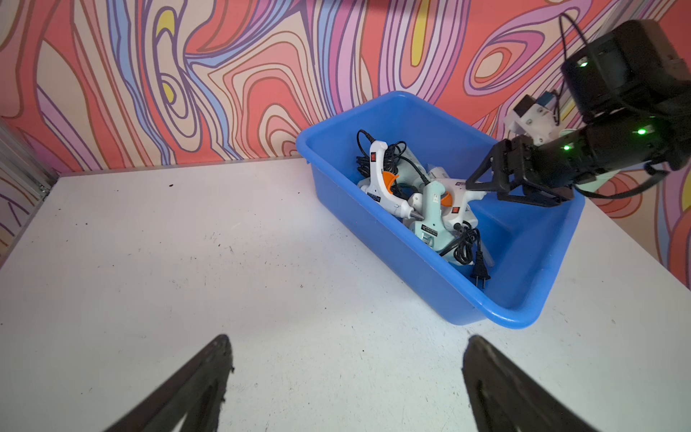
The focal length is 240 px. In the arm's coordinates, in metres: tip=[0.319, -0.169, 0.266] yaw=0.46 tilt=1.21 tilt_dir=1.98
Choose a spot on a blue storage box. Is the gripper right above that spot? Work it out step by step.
Blue storage box: at (392, 258)
Where the gripper would land: (322, 414)
Error right in the picture ~ 0.096 m
Error up in the picture ~ 0.176 m
Picture right, in the arm's axes = (cos(yaw), sin(yaw)) = (cos(0.46), sin(0.46)) = (0.896, 0.444)
Picture up, in the arm's axes = (-sin(yaw), cos(yaw)) = (-0.444, 0.896)
Move = error right * picture right + error up * picture up = 0.096 * (0.896, 0.444) + 0.176 * (-0.444, 0.896) = (0.008, 0.200) m
New position = tip + move = (0.319, -0.169) + (0.008, 0.200) = (0.327, 0.031) m
Length of the move = sqrt(0.008**2 + 0.200**2) = 0.200 m
Lined up (within 0.02 m)? 0.200 >= 0.02, so no
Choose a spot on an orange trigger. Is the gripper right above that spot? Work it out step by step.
Orange trigger: at (447, 201)
Where the gripper would land: (322, 414)
Error right in the picture ~ 0.201 m
Error up in the picture ~ 0.273 m
Picture right, in the arm's axes = (cos(yaw), sin(yaw)) = (cos(0.46), sin(0.46)) = (0.896, 0.444)
Picture up, in the arm's axes = (-sin(yaw), cos(yaw)) = (-0.444, 0.896)
Move = error right * picture right + error up * picture up = 0.201 * (0.896, 0.444) + 0.273 * (-0.444, 0.896) = (0.059, 0.334) m
New position = tip + move = (0.319, -0.169) + (0.059, 0.334) = (0.378, 0.165) m
Length of the move = sqrt(0.059**2 + 0.334**2) = 0.339 m
Lined up (within 0.02 m)? 0.339 >= 0.02, so no
